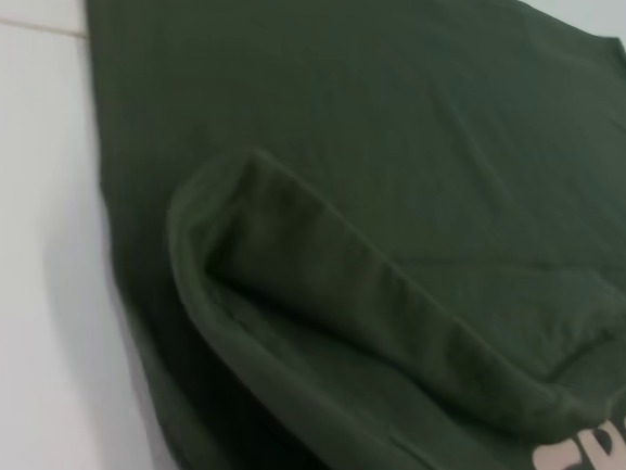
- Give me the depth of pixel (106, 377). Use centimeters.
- about 21 cm
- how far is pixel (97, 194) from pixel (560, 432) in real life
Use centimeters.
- about 22 cm
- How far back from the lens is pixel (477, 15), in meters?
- about 0.50 m
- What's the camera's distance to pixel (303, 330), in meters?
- about 0.26 m
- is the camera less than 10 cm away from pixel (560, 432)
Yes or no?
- no
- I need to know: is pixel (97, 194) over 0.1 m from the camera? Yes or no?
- yes
